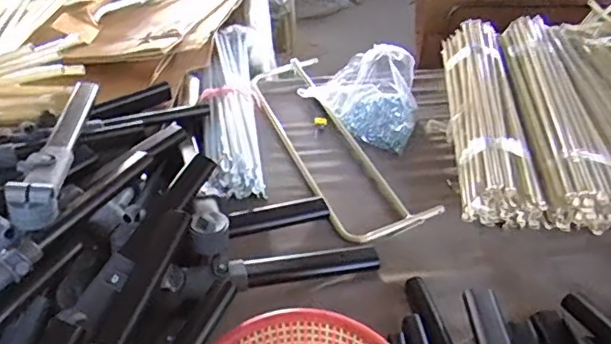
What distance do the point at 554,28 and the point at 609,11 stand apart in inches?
7.55

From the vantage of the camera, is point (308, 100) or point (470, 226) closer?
point (470, 226)

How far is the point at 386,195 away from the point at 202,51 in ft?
1.972

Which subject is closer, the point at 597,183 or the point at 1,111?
the point at 597,183

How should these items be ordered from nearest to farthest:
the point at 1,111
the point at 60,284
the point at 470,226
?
the point at 60,284
the point at 470,226
the point at 1,111

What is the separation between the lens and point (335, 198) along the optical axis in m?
1.061

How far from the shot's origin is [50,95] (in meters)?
1.142

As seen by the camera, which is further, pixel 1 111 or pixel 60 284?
pixel 1 111

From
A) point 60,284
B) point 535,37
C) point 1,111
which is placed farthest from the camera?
point 535,37

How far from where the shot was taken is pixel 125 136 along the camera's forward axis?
3.390ft

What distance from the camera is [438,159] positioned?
1168 millimetres

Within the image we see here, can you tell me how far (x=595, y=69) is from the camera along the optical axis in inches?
51.16

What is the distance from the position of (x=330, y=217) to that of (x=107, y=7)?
1082mm

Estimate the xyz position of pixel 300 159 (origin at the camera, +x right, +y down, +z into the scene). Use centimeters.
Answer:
(-1.1, -2.7, 118.0)

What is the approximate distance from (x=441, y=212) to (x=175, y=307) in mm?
512

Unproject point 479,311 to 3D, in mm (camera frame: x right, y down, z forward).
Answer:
(259, 207, 790)

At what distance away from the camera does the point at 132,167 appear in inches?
37.26

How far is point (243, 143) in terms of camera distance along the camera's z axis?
1.116 meters

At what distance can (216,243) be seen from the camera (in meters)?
0.872

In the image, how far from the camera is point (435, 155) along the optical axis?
3.859ft

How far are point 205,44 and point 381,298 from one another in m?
0.791

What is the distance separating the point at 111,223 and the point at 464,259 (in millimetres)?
614

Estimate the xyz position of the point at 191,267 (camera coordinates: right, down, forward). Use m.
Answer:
(-0.186, 0.155, 0.869)
